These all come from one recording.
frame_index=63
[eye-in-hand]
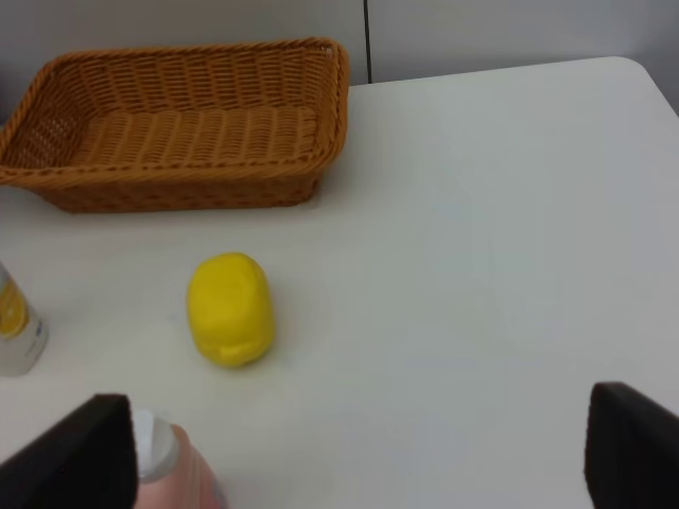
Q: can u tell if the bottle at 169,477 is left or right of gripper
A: The lateral correction needed for the bottle at 169,477 is to the left.
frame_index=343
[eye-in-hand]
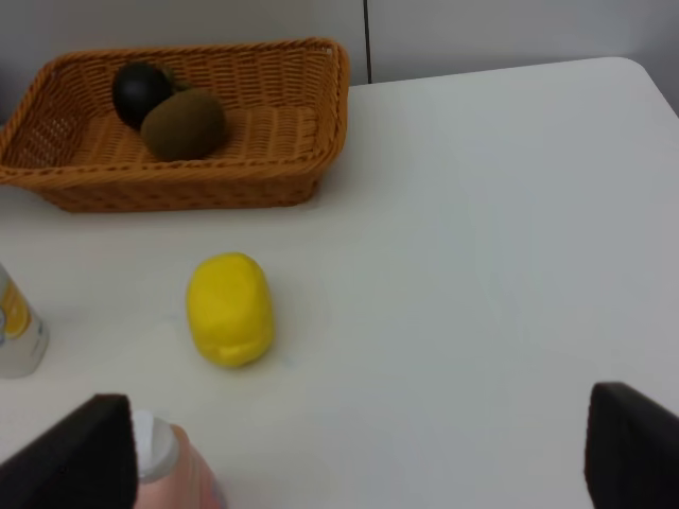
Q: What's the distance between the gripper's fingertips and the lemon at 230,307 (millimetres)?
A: The lemon at 230,307 sits 299 mm from the gripper's fingertips.
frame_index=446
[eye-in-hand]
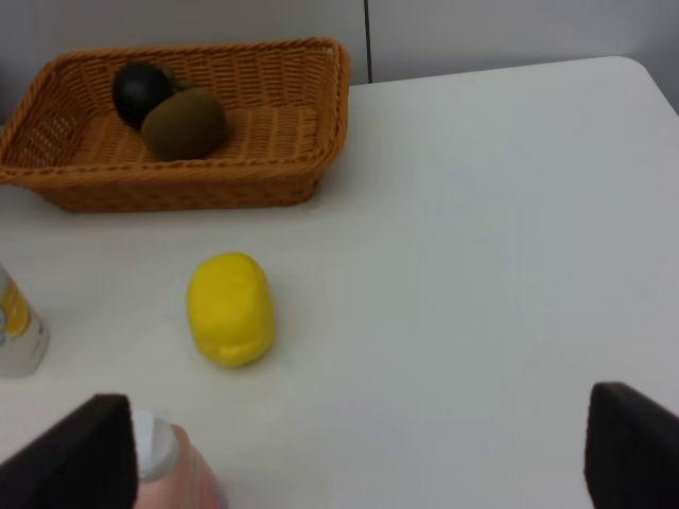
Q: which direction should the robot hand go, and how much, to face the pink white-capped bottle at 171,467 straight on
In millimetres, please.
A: Centering the claw on the pink white-capped bottle at 171,467 means moving it 76 mm to the left and 130 mm down.
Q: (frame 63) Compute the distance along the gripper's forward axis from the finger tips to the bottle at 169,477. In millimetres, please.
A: Counting only the direction the gripper points, the bottle at 169,477 is ahead of the jaw tips by 139 mm.
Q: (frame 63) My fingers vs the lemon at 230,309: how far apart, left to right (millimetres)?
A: Centering the tool tip on the lemon at 230,309 calls for a sideways translation of 65 mm to the left.
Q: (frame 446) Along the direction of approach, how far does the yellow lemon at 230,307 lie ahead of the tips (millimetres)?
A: The fingertips would draw even with the yellow lemon at 230,307 after a forward move of 268 mm.
